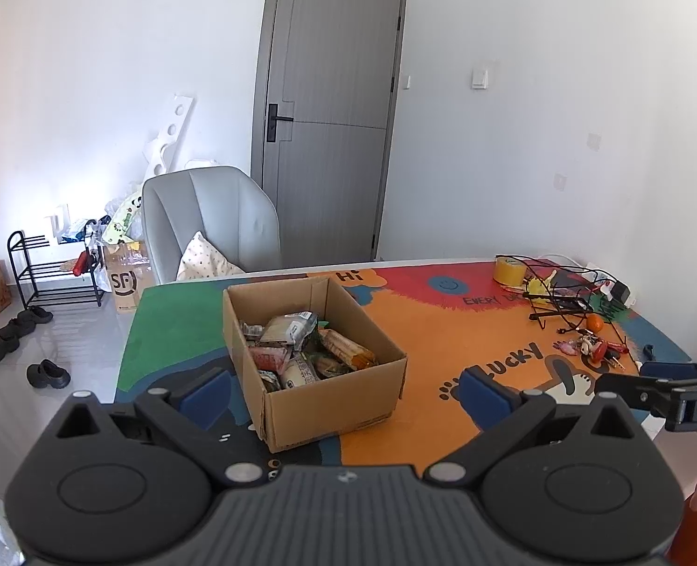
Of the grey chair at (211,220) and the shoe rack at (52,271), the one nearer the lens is the grey chair.
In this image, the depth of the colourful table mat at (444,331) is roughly 59.0 centimeters.
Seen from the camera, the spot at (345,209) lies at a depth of 226.5 centimeters.
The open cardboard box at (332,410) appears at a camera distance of 33.2 centimeters.
